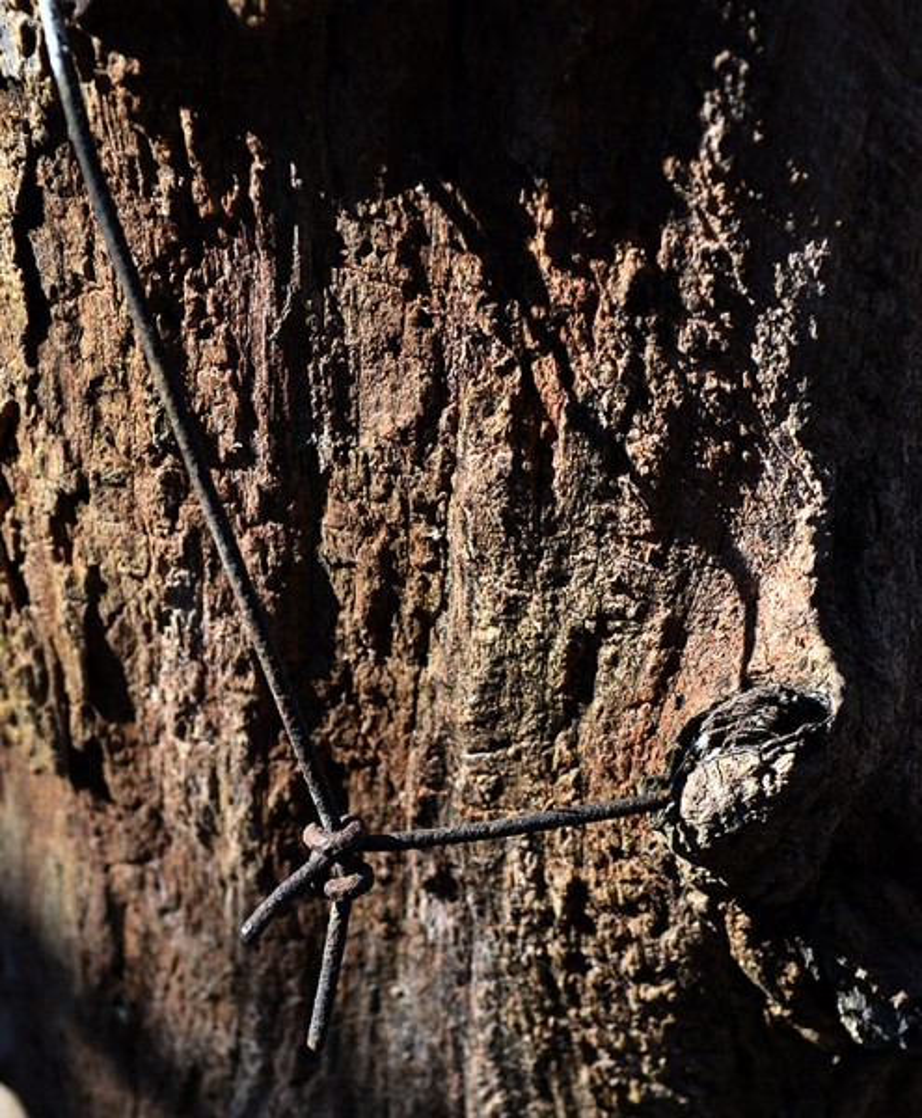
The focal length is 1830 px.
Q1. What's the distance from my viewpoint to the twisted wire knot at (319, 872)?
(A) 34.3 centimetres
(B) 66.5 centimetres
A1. (A) 34.3 centimetres

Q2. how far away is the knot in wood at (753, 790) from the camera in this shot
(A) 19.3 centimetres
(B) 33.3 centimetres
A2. (B) 33.3 centimetres

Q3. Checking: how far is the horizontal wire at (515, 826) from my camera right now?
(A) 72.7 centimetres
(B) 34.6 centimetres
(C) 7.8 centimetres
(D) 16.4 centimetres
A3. (B) 34.6 centimetres

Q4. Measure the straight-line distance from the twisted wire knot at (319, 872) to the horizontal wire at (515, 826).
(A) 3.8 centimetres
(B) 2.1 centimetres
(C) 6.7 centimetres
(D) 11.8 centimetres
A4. (A) 3.8 centimetres

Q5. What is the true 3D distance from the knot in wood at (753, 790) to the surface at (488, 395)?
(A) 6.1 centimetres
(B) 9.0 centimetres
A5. (B) 9.0 centimetres

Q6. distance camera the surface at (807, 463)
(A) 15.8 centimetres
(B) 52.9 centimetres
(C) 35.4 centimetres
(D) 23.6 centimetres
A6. (C) 35.4 centimetres

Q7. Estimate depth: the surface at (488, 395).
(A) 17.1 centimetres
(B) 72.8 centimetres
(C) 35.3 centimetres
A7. (C) 35.3 centimetres

